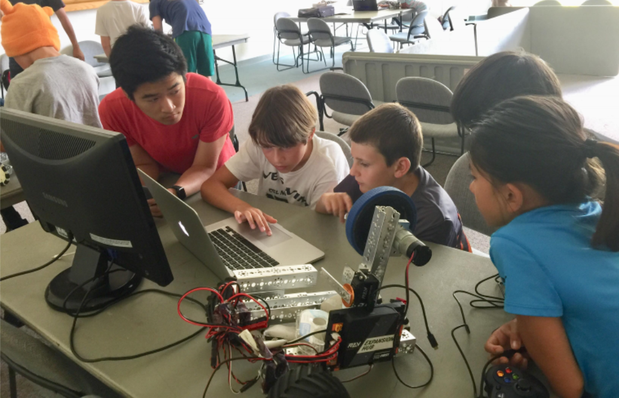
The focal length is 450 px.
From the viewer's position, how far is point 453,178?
1.53 m

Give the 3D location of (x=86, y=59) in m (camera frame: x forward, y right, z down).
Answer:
(4.95, -2.47, -1.55)

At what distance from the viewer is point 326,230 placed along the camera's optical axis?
1254mm

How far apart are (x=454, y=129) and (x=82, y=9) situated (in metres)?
4.43

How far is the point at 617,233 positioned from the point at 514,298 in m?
0.19

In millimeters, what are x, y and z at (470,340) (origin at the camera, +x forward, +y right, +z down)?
(847, 305, 268)

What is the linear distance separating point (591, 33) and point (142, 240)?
4.62 meters

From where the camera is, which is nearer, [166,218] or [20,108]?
[166,218]

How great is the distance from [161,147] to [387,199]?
1213 millimetres

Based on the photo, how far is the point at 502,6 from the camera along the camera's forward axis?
4562 millimetres

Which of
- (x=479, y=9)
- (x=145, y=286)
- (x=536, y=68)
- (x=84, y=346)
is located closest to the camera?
(x=84, y=346)

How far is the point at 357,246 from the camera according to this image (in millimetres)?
748

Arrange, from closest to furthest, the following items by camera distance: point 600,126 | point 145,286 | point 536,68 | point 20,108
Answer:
1. point 145,286
2. point 536,68
3. point 20,108
4. point 600,126

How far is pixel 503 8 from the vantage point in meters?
4.45

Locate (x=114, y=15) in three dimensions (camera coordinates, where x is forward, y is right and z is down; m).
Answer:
(4.12, -1.80, -1.70)

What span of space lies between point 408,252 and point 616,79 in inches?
185

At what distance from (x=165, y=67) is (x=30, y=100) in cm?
83

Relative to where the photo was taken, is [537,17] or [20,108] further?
[537,17]

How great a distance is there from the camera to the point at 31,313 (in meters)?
1.00

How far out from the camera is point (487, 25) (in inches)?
149

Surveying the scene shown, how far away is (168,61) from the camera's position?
4.58ft

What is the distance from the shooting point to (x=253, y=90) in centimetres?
574

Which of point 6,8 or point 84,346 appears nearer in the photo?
point 84,346
